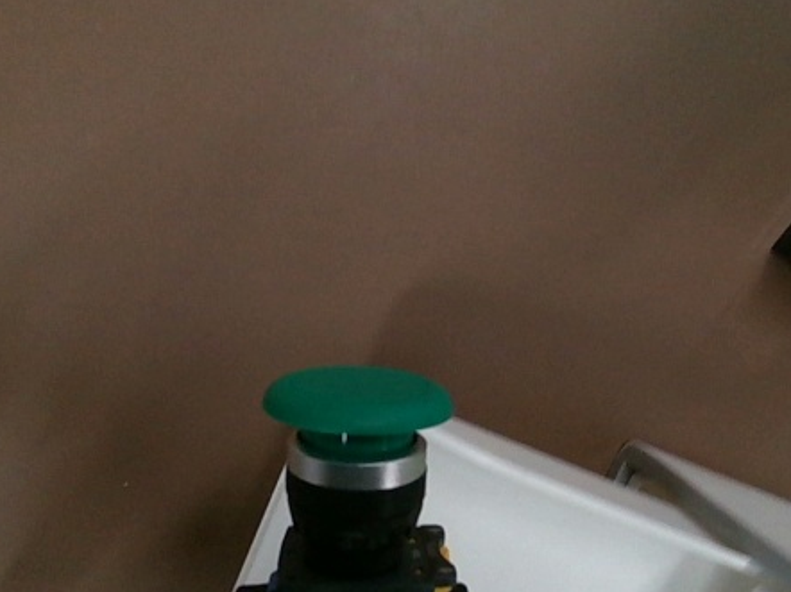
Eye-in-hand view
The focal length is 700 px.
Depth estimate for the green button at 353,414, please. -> It's roughly 5.1 inches from the lens.
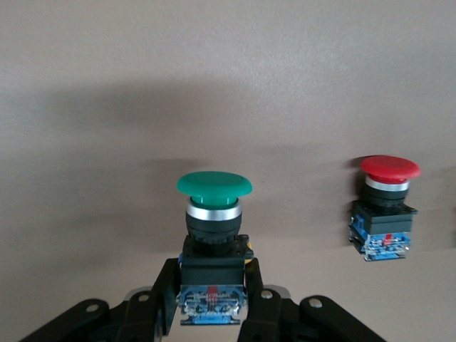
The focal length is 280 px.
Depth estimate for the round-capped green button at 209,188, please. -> It's roughly 5.2 inches from the lens.
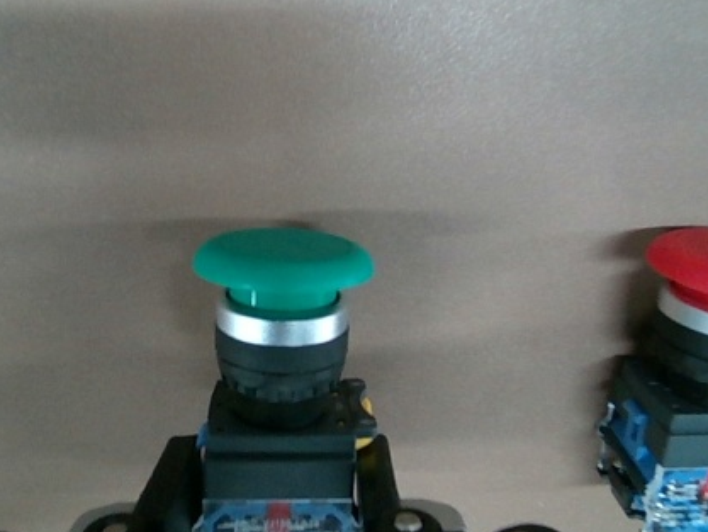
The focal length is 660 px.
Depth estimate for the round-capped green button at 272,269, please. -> It's roughly 5.2 inches from the lens.
